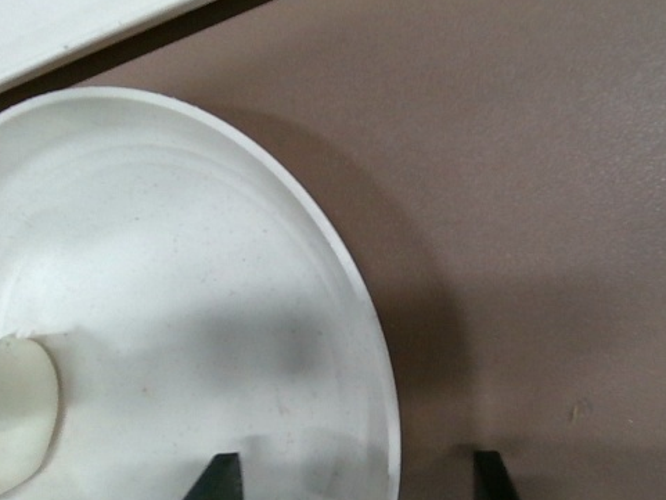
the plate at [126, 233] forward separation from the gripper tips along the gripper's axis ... 3.0 centimeters
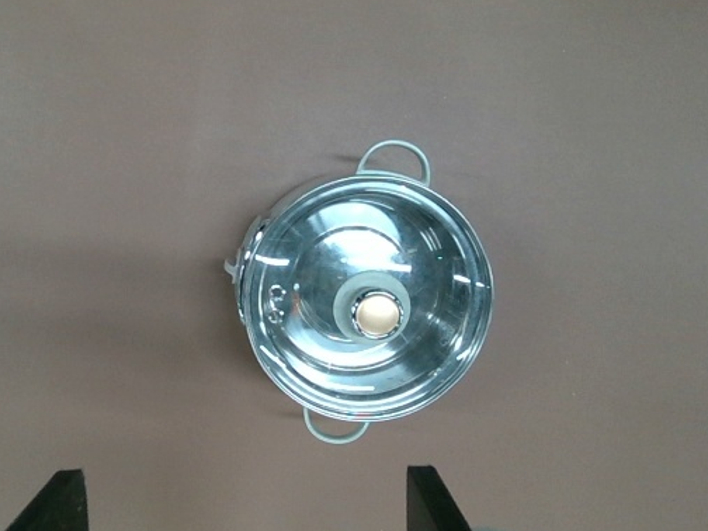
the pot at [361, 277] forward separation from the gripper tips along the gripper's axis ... 33.0 centimeters
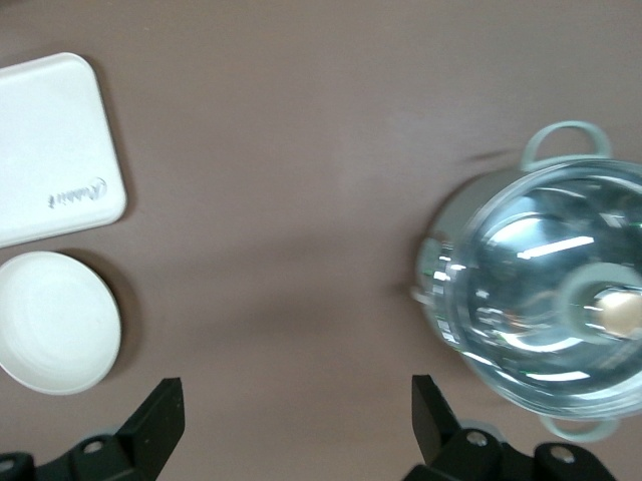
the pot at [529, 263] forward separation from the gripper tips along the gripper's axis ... 27.2 centimeters
